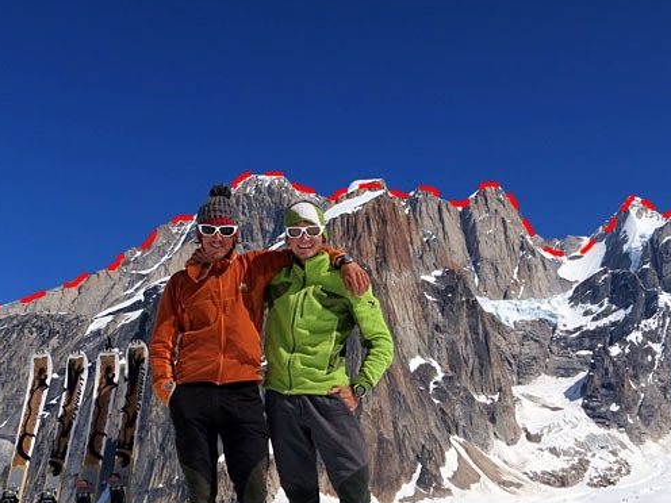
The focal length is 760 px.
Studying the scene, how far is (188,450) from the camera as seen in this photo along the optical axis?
21.4ft

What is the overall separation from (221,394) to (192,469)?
71cm

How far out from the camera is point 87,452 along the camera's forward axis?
6.98 meters

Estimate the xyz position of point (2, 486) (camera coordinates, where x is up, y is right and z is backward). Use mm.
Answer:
(-2123, -2991, -7055)

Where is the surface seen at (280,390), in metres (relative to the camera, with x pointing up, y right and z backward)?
(-1.16, -0.45, -6.36)

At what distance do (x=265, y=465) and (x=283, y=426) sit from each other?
439mm

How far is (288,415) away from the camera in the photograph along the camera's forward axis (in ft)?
20.7

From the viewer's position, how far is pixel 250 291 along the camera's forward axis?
670 cm

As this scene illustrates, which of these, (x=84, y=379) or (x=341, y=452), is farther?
(x=84, y=379)

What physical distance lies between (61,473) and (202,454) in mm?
1417

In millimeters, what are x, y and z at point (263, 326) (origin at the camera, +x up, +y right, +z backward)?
(-674, -639, -6852)

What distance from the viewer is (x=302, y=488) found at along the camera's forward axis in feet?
20.7

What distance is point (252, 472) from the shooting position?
6456 mm

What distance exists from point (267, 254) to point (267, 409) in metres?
1.33

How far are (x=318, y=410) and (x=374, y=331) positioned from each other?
800mm

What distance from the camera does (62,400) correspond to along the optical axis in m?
7.49

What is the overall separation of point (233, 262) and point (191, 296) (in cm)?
47

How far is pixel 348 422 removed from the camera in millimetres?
6343

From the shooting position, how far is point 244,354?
6.44 metres
